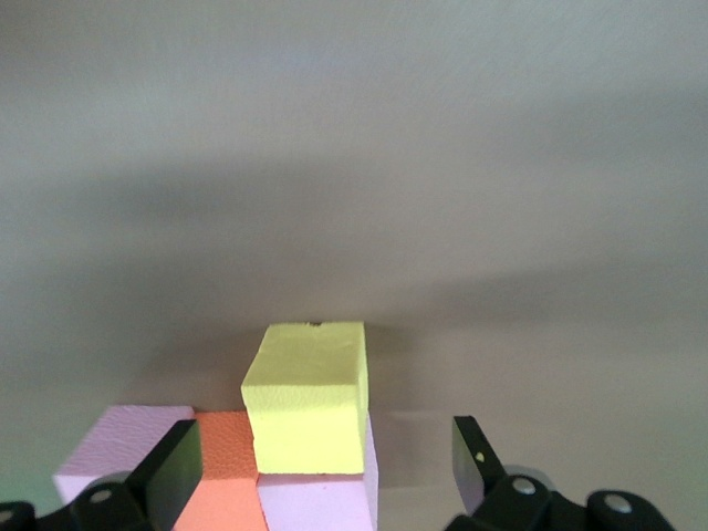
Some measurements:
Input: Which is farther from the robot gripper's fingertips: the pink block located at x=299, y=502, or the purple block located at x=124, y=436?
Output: the purple block
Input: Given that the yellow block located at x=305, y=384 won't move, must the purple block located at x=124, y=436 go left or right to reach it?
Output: right
